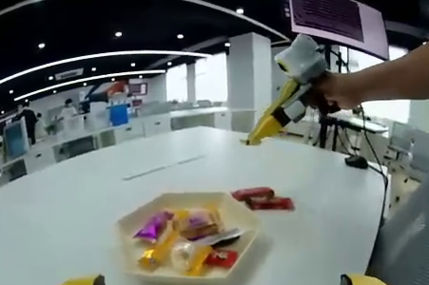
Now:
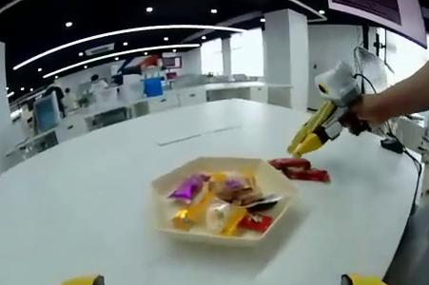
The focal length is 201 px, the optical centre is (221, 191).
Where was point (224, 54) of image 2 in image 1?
[188, 80]
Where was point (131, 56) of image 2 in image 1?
[99, 82]
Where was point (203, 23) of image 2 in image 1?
[169, 48]
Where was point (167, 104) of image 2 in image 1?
[133, 132]
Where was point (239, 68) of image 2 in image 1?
[203, 94]
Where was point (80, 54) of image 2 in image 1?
[50, 78]
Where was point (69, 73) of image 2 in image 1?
[39, 98]
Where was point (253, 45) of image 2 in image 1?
[217, 69]
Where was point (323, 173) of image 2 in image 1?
[287, 200]
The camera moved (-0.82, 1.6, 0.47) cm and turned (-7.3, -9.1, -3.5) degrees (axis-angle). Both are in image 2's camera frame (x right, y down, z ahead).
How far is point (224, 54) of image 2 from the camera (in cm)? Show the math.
Same point in image 1: (188, 80)
Lens distortion: too large to triangulate
Depth by eye: about 529.3 cm
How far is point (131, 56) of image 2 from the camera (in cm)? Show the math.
Same point in image 1: (99, 82)
Lens distortion: too large to triangulate
Depth by eye: about 508.6 cm
